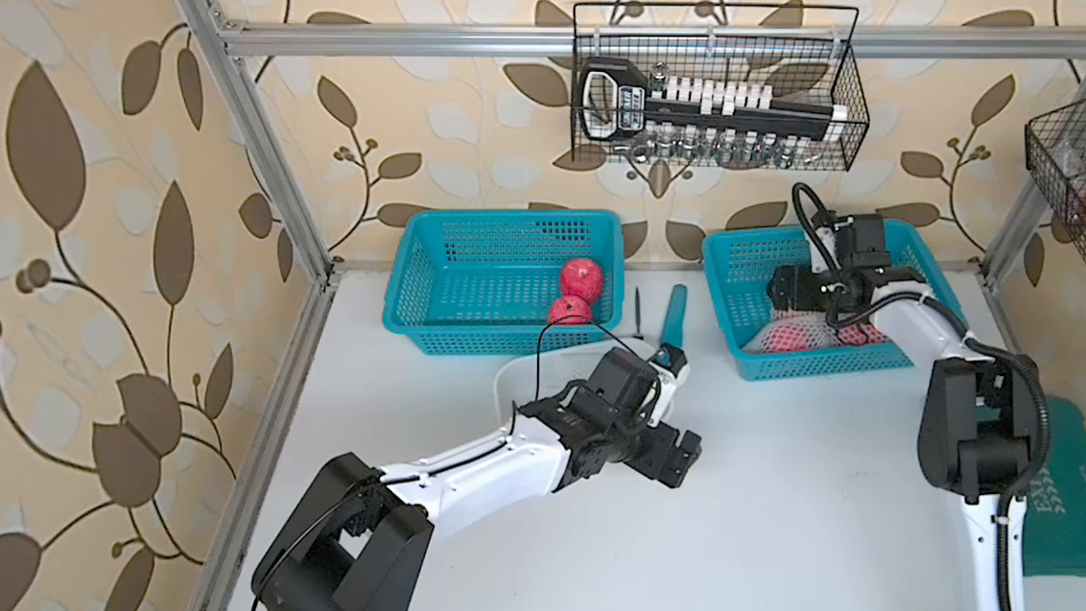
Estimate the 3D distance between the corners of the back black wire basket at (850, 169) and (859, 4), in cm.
20.4
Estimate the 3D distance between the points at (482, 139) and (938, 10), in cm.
65.3
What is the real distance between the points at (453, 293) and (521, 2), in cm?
48.1
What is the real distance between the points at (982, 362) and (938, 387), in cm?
6.4
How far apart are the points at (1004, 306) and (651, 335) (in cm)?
62.6
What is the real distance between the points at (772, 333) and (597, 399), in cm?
42.8
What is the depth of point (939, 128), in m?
1.06
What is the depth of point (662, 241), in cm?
122.8
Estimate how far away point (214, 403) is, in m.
0.96
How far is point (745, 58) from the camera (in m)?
0.94
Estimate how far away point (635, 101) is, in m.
0.85
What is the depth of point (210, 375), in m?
0.96
